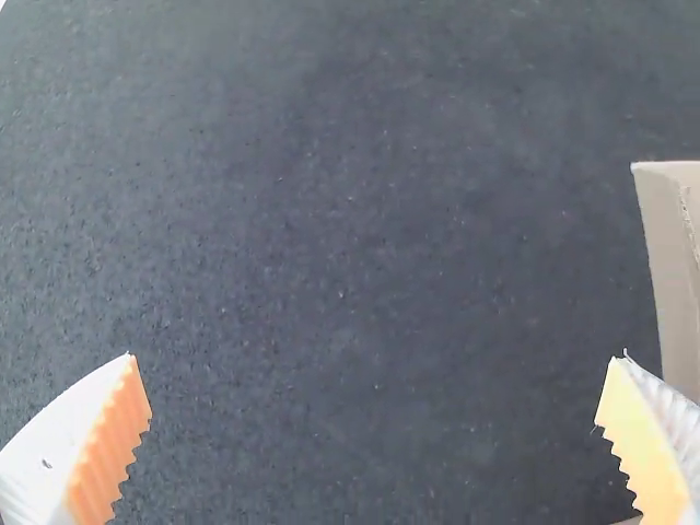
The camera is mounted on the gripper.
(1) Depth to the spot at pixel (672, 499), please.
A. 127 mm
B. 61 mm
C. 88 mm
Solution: C
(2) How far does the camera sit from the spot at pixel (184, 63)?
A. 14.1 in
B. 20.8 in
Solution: A
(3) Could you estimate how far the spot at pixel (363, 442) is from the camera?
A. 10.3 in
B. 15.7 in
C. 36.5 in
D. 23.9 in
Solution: A
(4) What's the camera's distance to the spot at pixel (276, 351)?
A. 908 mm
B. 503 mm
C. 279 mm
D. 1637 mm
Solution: C
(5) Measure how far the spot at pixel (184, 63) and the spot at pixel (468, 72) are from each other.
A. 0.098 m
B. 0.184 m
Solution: B
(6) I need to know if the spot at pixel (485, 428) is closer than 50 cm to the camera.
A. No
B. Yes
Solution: B
